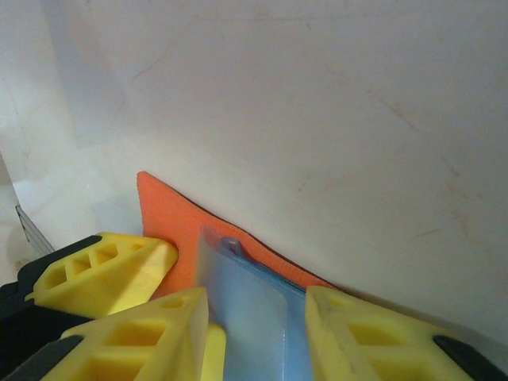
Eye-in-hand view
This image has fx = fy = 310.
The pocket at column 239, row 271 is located 26 mm from the end effector's fingertips.
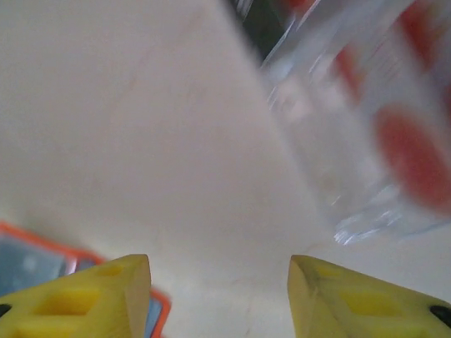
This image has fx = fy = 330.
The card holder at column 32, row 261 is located 216 mm from the end effector's fingertips.
